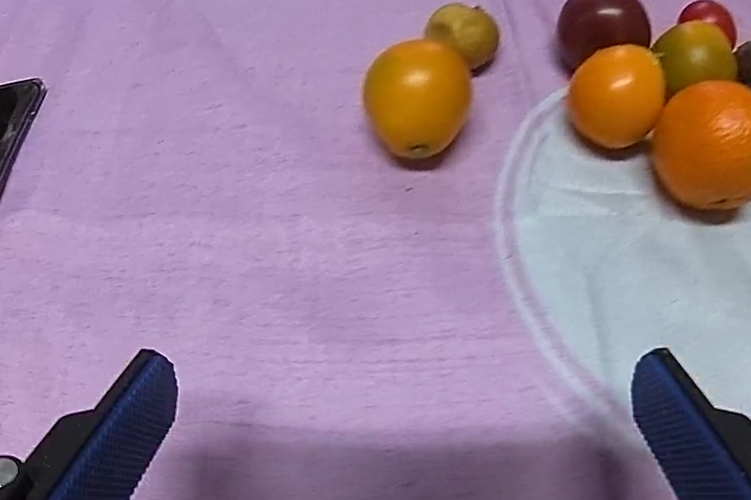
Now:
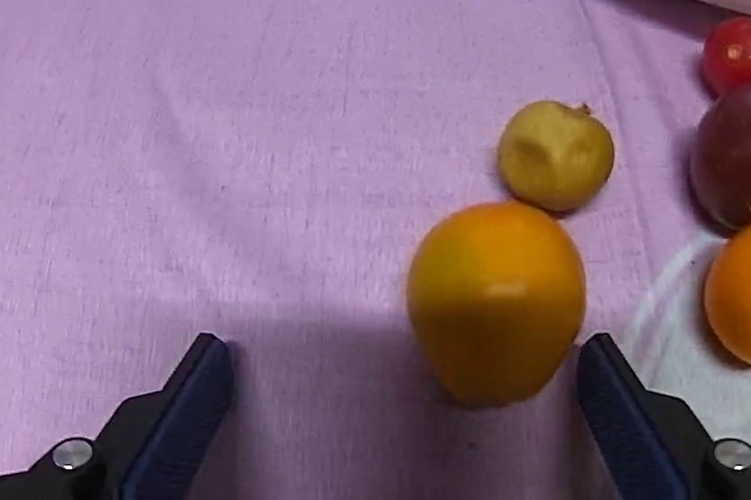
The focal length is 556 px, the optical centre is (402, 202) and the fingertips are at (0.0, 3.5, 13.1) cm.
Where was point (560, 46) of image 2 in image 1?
out of view
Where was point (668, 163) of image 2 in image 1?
[546, 48]
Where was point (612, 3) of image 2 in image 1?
out of view
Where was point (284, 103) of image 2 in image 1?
[286, 30]
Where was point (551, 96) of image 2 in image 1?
[456, 2]
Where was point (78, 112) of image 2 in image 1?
[147, 40]
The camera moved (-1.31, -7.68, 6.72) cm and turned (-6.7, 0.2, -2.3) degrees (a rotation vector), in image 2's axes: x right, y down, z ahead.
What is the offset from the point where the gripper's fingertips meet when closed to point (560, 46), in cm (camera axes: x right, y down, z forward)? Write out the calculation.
Match in image 1: out of view, so can't triangulate
Depth ≈ 16.7 cm
Right of the camera ≈ 5.0 cm
Down from the camera ≈ -5.0 cm
Offset = (right, down, depth) - fingertips = (5.0, -5.0, 16.7) - (0.0, 3.5, 13.1) = (5.0, -8.5, 3.6) cm
Would closing now pinch that exact spot? no
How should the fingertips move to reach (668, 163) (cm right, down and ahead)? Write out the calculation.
Match in image 1: (546, 48)
Lens distortion: noticeable, but triangulation still works here
Without the rotation = (546, 48) rotated by (6.7, -0.2, 2.3) degrees = (557, -18)
Parallax in y = -18 - 163 = -181 px
Pixels from centre = -18 - 202 = -220 px
Depth = (focal length * move down - pixels from centre * move ahead) / parallax = (556 * (-7.68) - (-220) * 6.72) / (-181) = (-4270.08 - (-1478.4)) / (-181) = -2791.68 / (-181) = 15.4 cm
Right of the camera ≈ 8.0 cm
Down from the camera ≈ -1.2 cm
Offset = (right, down, depth) - fingertips = (8.0, -1.2, 15.4) - (0.0, 3.5, 13.1) = (8.0, -4.7, 2.3) cm
Would closing now pinch that exact spot? no
